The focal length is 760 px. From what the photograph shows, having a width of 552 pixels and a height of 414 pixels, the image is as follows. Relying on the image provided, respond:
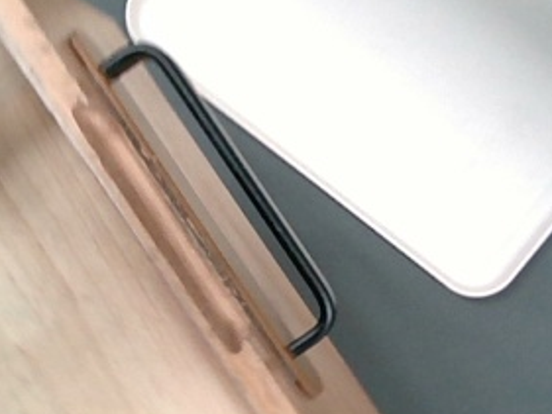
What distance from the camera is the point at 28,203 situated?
1.424ft

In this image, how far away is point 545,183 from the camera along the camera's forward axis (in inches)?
22.82

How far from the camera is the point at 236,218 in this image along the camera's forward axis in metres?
0.397

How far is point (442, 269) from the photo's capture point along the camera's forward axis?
59.7 cm

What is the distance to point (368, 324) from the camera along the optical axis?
2.010 ft

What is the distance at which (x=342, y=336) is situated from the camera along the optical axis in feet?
2.025

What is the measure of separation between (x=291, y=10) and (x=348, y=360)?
0.287 meters

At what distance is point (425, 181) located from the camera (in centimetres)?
59.9

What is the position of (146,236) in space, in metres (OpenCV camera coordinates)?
(-0.054, 0.013, 0.325)

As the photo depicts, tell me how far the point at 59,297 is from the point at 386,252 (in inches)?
10.82

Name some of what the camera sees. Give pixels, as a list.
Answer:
- black wire handle [246,185]

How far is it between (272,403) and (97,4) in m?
0.447

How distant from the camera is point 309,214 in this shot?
0.620 m

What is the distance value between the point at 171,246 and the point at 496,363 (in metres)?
0.362

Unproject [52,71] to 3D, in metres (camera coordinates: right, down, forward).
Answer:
(-0.095, -0.057, 0.332)

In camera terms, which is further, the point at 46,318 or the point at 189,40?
the point at 189,40

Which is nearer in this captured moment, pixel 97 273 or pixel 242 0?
pixel 97 273

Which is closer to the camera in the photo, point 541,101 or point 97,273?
point 97,273
